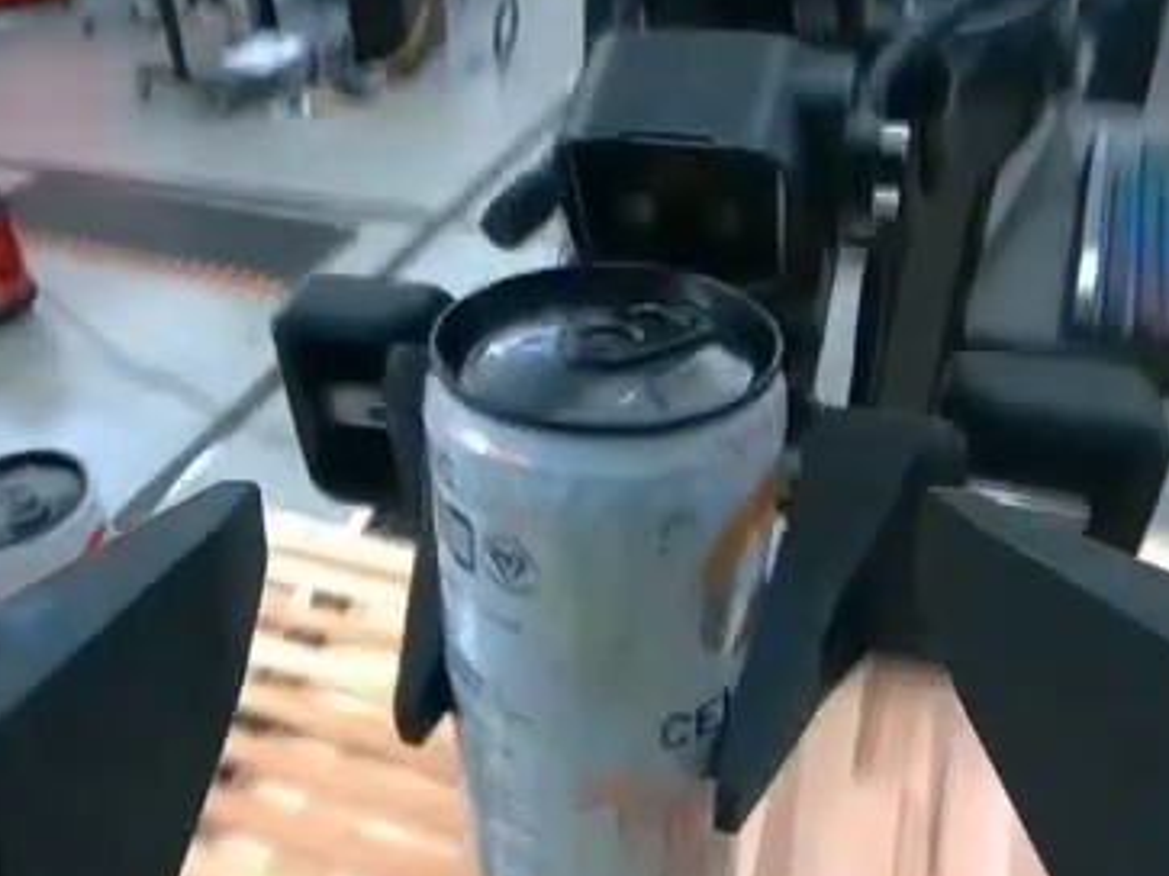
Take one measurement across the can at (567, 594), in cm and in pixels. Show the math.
Real span ~ 5.1 cm
Edges: (443, 605), (764, 578)
Apparent span = sqrt((764 - 443)**2 + (605 - 578)**2) = 322 px
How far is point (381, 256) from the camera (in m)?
3.167
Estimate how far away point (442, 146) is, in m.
3.891
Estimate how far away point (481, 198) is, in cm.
347.7
